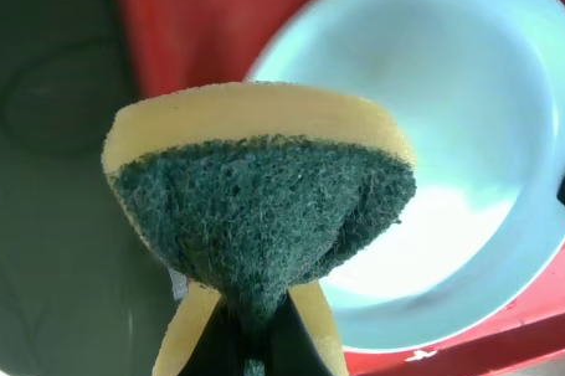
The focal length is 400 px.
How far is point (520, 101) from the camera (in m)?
0.197
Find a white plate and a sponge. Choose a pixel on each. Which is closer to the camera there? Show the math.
White plate: pixel (438, 36), depth ≈ 18.1 cm
Sponge: pixel (260, 170), depth ≈ 6.5 cm
Depths: 6.5 < 18.1
Closer: sponge
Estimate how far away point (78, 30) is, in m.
0.155
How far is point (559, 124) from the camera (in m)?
0.200
